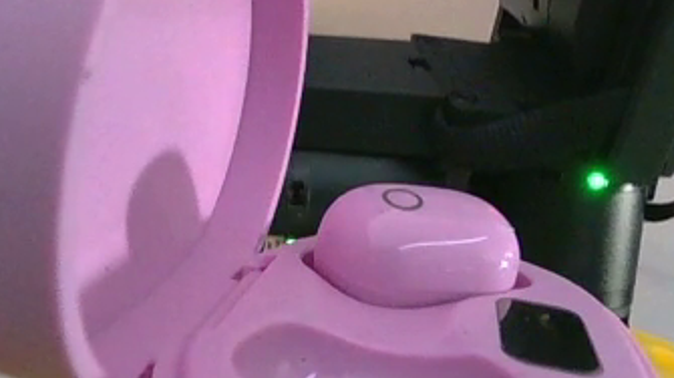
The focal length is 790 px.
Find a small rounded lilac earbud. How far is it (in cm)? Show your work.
Location: (399, 246)
Edges: (312, 246), (518, 246)
Size in the image = 518 - 312 = 206 px
Actual size ≈ 2.4 cm
Depth = focal length * actual size / size in the image = 790 * 2.4 / 206 = 9.2 cm
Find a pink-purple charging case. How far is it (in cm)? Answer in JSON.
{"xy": [161, 13], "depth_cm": 8.9}
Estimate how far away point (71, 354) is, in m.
0.065
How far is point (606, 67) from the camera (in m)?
0.189
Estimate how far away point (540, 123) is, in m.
0.192
